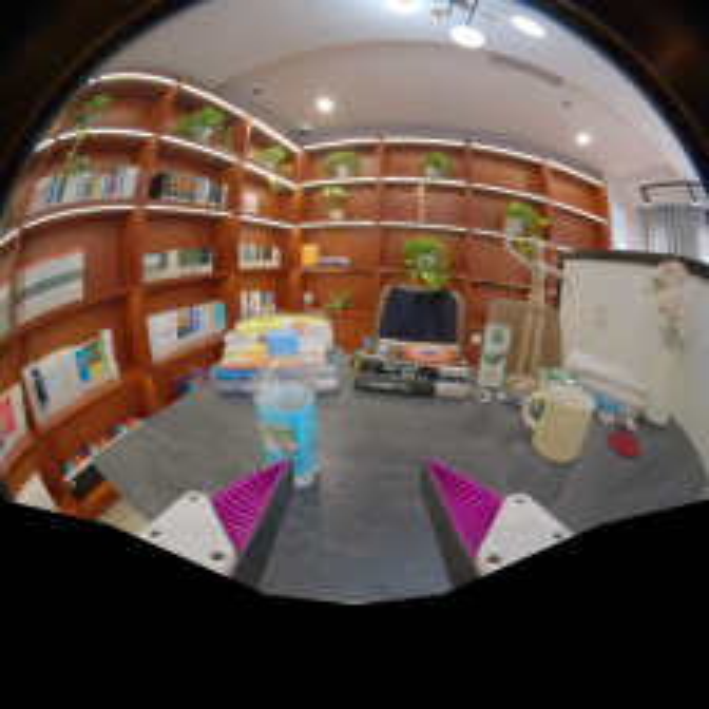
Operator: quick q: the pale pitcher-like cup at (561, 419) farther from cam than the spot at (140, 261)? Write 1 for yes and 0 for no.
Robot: 0
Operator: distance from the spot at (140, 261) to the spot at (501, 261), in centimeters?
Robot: approx 277.3cm
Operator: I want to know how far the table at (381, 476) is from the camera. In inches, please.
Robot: Somewhere near 11.8in.
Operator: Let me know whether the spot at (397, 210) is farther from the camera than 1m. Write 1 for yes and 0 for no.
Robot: 1
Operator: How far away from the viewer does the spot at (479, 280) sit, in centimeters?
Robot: About 222.4cm from the camera.
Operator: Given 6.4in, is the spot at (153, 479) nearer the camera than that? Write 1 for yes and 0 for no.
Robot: 0
